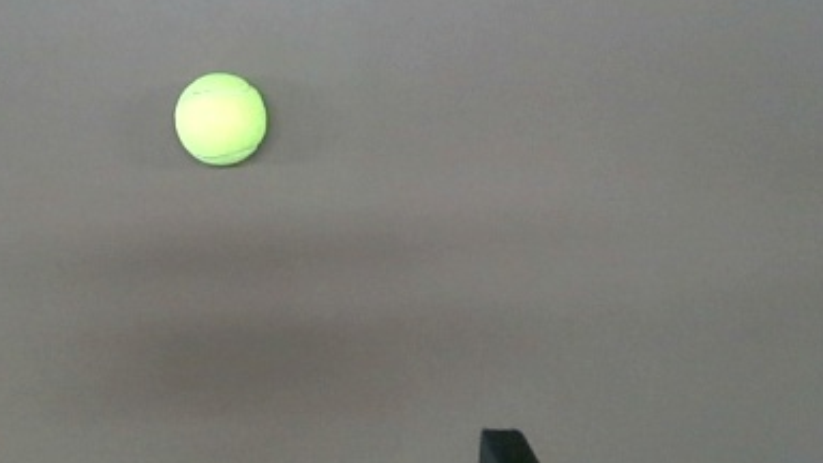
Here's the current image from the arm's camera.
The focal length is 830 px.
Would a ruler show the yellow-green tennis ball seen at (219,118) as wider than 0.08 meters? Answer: nope
